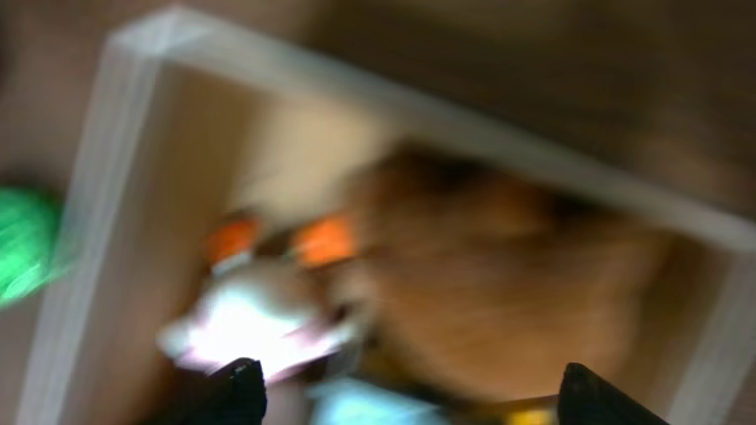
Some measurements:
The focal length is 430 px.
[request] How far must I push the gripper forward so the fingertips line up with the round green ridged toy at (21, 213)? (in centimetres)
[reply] Approximately 11.9 cm
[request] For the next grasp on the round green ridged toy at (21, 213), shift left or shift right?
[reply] Left
